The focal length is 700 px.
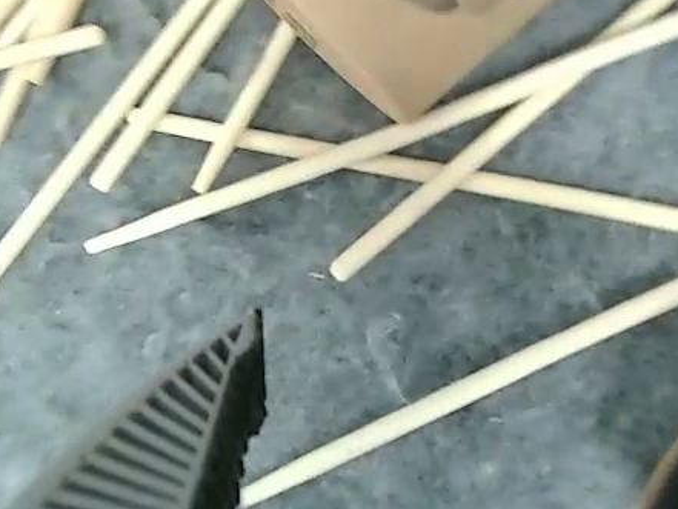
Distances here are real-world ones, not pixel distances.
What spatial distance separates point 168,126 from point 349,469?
0.298ft

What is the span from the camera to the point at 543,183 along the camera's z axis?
6.14 inches

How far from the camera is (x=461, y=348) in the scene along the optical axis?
0.530 ft

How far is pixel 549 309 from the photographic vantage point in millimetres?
159

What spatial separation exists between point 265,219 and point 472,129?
0.052 metres

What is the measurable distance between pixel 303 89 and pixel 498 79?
0.044 meters

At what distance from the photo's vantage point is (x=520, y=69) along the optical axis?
0.504 ft

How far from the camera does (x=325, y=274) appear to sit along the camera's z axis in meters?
0.163

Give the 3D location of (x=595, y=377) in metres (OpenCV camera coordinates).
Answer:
(0.057, 0.027, 0.159)

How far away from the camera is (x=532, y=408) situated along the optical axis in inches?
6.35

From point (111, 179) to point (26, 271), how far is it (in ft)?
0.102

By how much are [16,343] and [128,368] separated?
29 mm

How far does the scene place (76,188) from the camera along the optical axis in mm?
167

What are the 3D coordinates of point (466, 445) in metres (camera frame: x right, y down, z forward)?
(0.029, 0.043, 0.163)

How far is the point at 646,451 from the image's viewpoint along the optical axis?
16.0 cm

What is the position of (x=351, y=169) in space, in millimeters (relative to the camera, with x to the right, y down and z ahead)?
(3, -19, 160)

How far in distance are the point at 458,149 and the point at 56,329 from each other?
10.5cm

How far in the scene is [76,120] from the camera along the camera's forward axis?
166 millimetres
